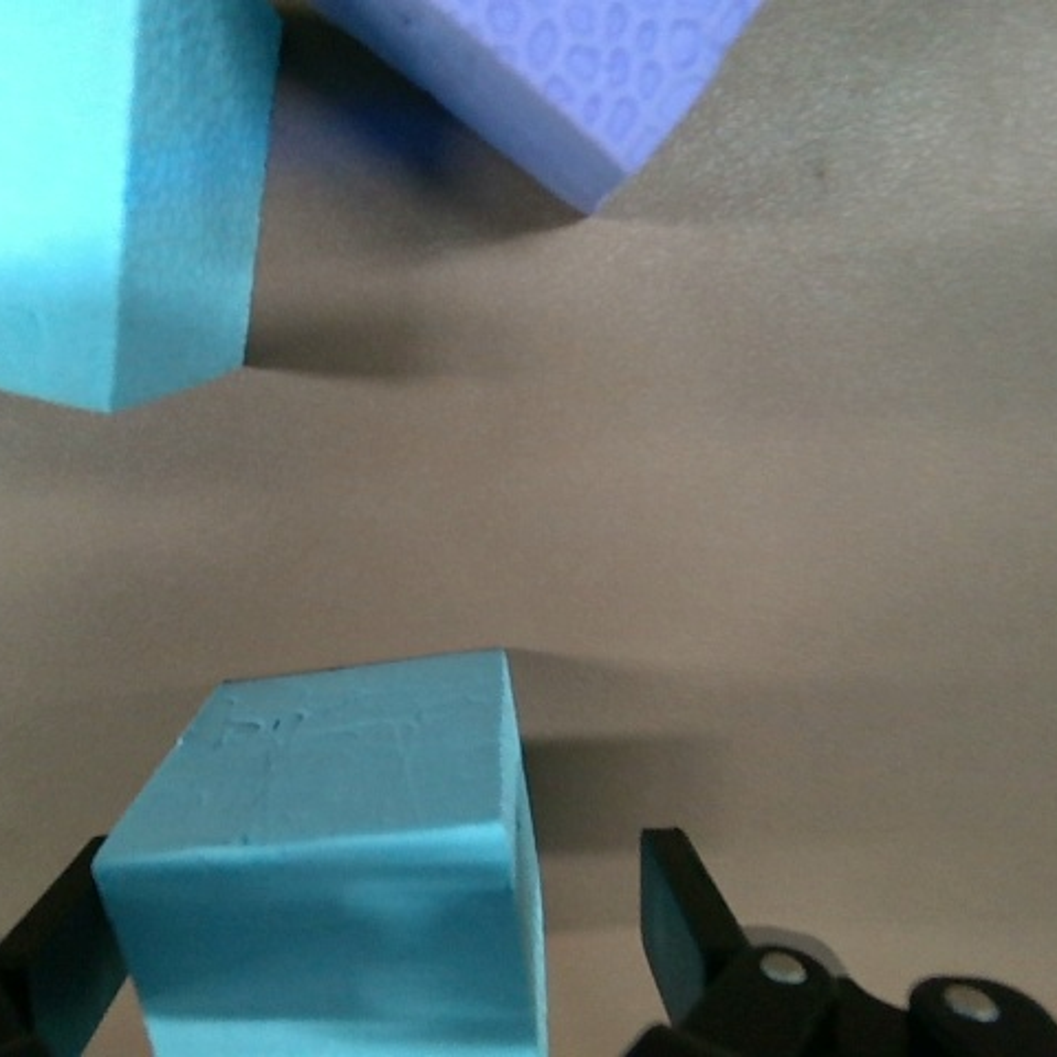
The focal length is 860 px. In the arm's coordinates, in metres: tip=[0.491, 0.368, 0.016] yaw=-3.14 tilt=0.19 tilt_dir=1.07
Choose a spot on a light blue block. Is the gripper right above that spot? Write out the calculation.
Light blue block: pixel (335, 884)
Spot straight below the gripper: (391, 842)
Gap right in the picture ≈ -0.001 m
Gap up in the picture ≈ 0.025 m (measured parallel to the ground, though from here the point appears below the landing spot)
Picture right, in the arm's axes = (cos(yaw), sin(yaw)) = (cos(-3.14), sin(-3.14)) = (-1.000, -0.002)
Picture up, in the arm's axes = (-sin(yaw), cos(yaw)) = (0.002, -1.000)
Move = gap right * picture right + gap up * picture up = -0.001 * (-1.000, -0.002) + 0.025 * (0.002, -1.000) = (0.001, -0.025) m
New position = tip + move = (0.491, 0.368) + (0.001, -0.025) = (0.492, 0.343) m
Distance to move = sqrt(0.001^2 + (-0.025)^2) = 0.025 m
Lined up (within 0.02 m)? 0.025 >= 0.02, so no
